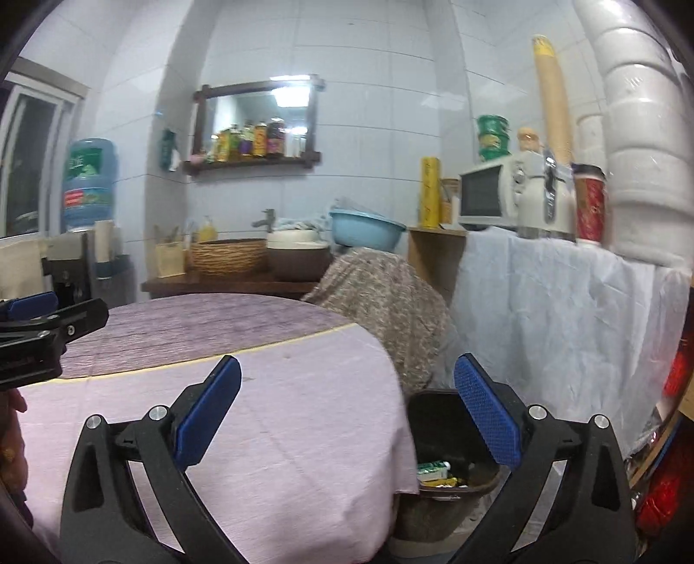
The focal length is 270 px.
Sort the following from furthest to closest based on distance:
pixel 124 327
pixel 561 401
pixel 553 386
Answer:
pixel 124 327
pixel 553 386
pixel 561 401

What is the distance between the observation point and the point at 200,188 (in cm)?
126.9

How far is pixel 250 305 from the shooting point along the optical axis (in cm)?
66.6

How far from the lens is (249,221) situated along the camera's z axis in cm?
134.2

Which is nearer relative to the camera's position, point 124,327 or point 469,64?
point 124,327

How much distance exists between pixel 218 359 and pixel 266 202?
3.640 feet

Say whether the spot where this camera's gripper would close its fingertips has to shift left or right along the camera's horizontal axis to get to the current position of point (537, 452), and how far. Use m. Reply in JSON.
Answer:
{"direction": "right", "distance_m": 0.049}

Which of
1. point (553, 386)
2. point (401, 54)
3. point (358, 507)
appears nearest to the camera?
point (358, 507)

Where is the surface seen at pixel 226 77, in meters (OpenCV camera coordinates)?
(-0.731, -1.215, 1.135)

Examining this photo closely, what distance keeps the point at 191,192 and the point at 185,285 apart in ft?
2.154

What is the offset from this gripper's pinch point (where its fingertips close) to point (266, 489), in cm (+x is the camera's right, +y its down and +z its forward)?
(-7.3, 14.7, 4.4)

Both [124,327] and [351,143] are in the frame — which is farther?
[351,143]

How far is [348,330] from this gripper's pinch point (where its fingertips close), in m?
0.417

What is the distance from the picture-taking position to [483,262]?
712mm

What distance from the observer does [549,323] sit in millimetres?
424

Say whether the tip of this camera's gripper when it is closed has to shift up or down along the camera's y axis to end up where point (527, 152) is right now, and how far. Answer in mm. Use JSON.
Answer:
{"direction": "up", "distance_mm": 416}

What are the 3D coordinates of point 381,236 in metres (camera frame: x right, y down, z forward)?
(0.135, -0.176, 1.056)

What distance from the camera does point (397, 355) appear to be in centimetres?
104.5

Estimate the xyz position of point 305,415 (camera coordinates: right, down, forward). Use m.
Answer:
(-0.051, 0.160, 0.283)

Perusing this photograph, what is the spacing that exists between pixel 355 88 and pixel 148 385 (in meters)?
1.614

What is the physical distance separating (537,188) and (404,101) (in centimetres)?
114.0

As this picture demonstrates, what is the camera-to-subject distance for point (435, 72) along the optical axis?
49.34 inches

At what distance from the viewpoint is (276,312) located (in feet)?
2.073

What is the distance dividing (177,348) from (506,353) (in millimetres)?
717

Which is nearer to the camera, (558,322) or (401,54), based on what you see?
(558,322)

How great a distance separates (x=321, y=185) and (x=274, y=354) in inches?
43.95

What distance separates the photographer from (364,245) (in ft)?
3.490
